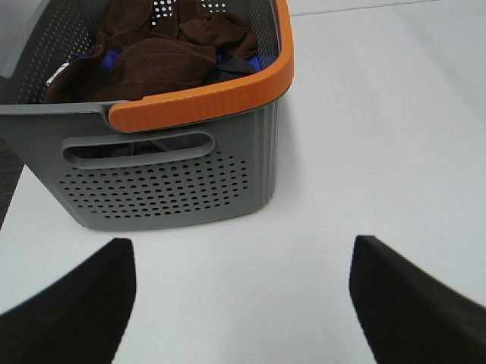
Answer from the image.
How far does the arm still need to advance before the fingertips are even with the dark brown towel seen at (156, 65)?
0.317 m.

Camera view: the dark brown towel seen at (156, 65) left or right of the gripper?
Left.

